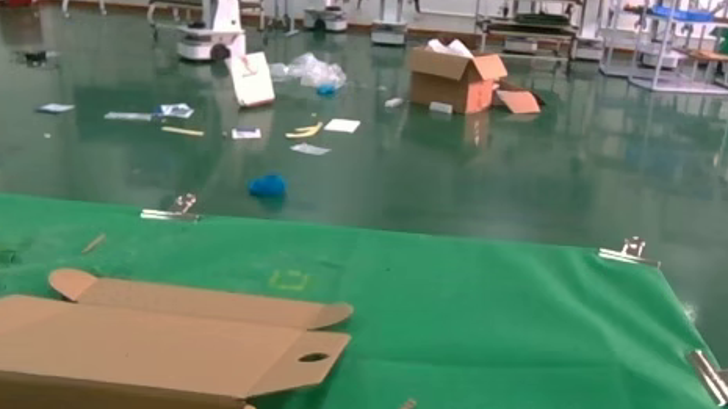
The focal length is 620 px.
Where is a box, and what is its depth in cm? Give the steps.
Pixel: (454, 80)
Endpoints: (412, 76), (494, 86)
Apparent size = √((494 - 412)² + (86 - 76)²) = 83 px
Real size ≈ 60.1 cm
Distance = focal length · real size / apparent size = 620 · 60.1 / 83 = 448.9 cm
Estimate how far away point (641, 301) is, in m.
0.689
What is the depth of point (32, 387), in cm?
42.0
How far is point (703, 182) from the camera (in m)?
3.428
